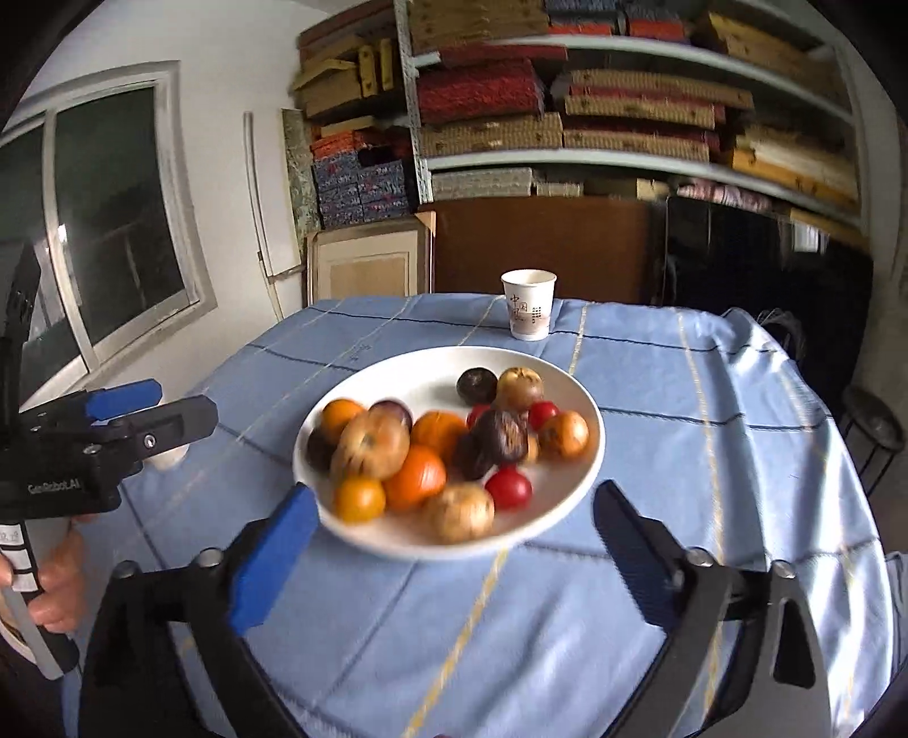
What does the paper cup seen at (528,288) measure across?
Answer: 59 millimetres
